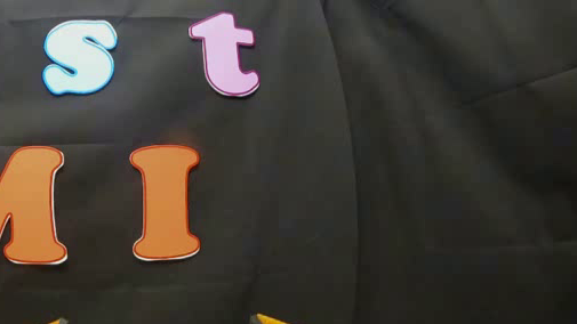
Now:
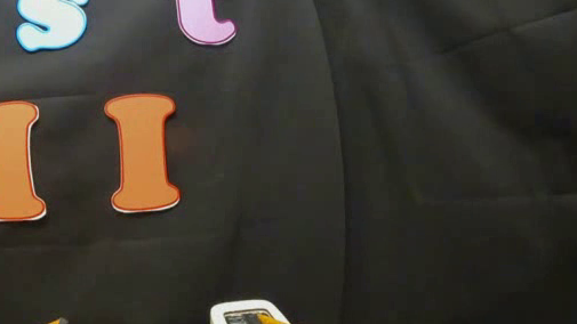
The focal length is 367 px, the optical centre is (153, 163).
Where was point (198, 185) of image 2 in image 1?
[217, 235]
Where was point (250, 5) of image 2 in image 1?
[273, 54]
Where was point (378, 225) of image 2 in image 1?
[388, 273]
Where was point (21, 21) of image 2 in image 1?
[47, 62]
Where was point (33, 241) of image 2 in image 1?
[52, 284]
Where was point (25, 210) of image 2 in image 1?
[46, 254]
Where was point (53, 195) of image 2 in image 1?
[74, 241]
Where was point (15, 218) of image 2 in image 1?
[35, 261]
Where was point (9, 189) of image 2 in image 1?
[31, 233]
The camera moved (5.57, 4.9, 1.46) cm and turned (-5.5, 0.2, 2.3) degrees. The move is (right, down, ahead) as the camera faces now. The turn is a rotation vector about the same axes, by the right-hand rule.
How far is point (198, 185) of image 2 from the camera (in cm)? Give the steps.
Same point in image 1: (217, 235)
Lens distortion: too large to triangulate
Depth: about 89.7 cm
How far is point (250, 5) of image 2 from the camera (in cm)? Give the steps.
Same point in image 1: (273, 54)
Lens distortion: too large to triangulate
Depth: about 95.4 cm
